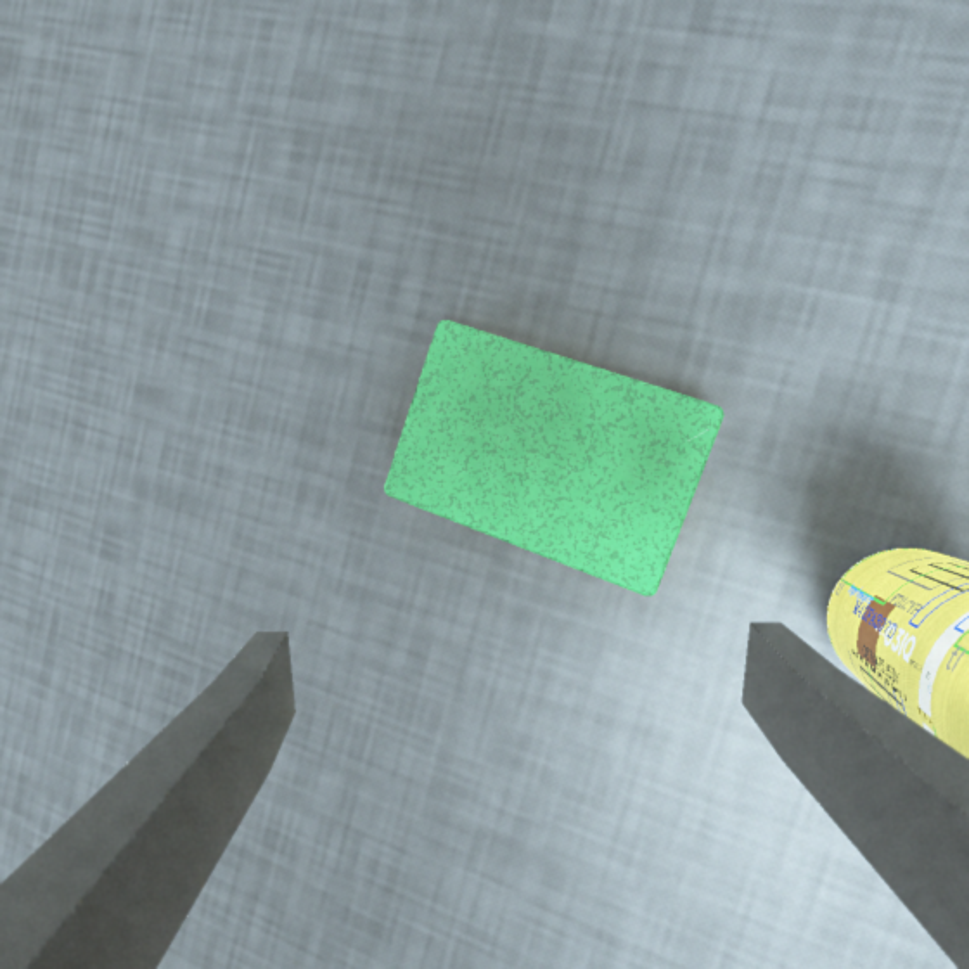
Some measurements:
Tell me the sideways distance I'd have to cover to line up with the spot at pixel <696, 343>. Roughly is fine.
Right: 78 millimeters.

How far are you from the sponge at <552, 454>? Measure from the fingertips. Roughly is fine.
115 millimeters.

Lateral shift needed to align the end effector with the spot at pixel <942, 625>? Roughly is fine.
Right: 106 millimeters.

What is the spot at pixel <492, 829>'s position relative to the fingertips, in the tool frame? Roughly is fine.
Left: 1 millimeter / down: 141 millimeters / forward: 107 millimeters.

